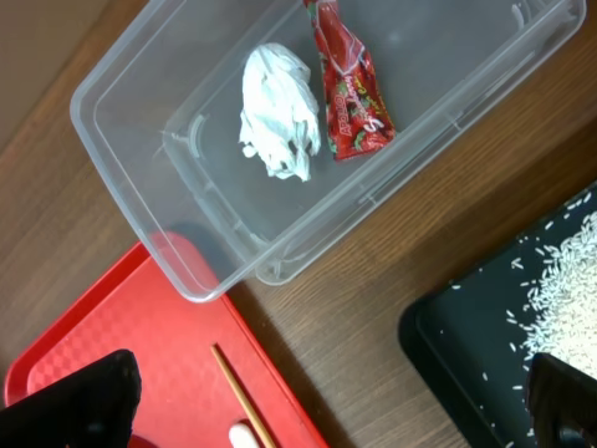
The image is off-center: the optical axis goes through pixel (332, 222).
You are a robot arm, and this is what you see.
Question: Assuming the axes x forward, y right, z up, what is the location of the red wrapper in inches relative to the camera?
Answer: 11.9, 0.9, 2.6

Question: Using the camera axes x forward, y right, z up, what are the x, y, z coordinates of the white tissue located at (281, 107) in inches?
Answer: 12.4, -1.5, 3.5

